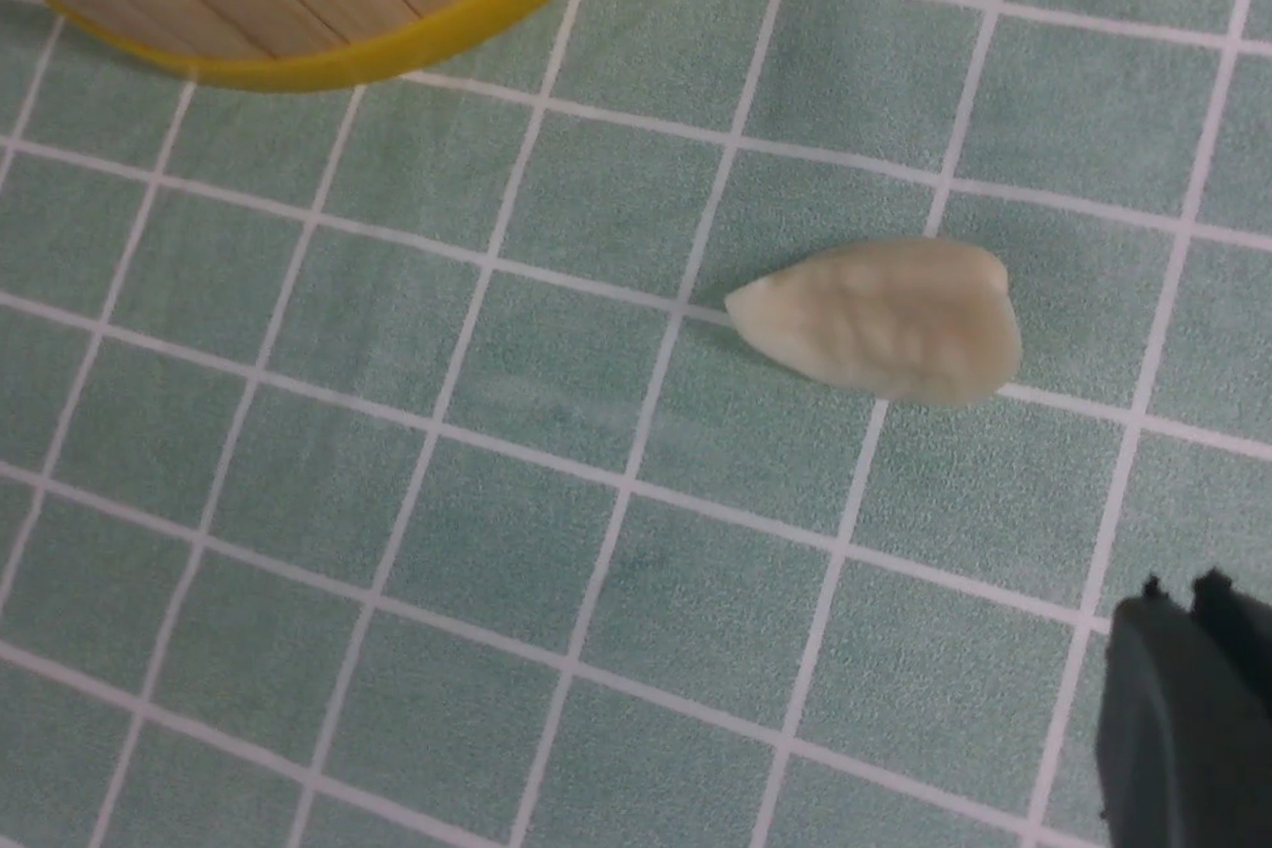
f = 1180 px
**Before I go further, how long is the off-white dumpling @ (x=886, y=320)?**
approx. 0.057 m

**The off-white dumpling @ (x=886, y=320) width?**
approx. 0.032 m

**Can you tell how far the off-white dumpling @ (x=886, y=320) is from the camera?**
approx. 0.231 m

